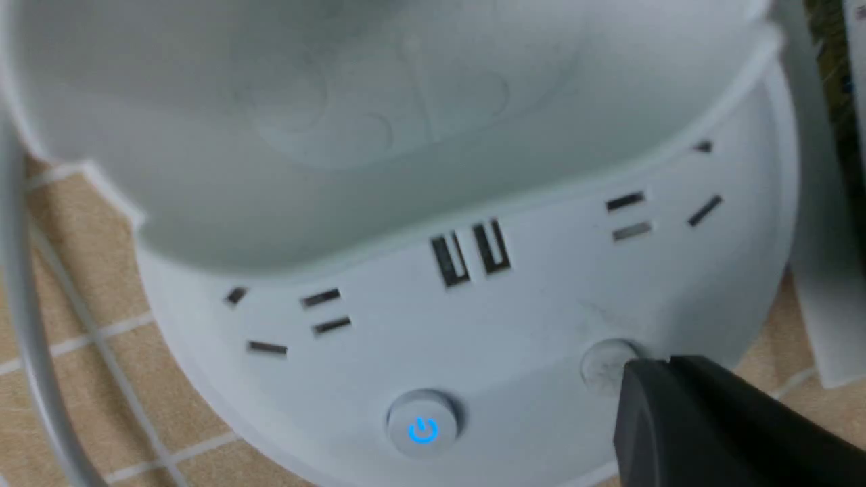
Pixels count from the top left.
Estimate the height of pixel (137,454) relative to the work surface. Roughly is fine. 0 centimeters
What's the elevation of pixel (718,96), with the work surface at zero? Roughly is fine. 8 centimeters
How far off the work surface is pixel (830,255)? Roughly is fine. 0 centimeters
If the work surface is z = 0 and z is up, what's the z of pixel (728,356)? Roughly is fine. 2 centimeters
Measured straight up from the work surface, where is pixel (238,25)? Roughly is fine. 3 centimeters
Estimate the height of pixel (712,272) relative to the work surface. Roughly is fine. 2 centimeters
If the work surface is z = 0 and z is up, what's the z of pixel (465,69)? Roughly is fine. 2 centimeters
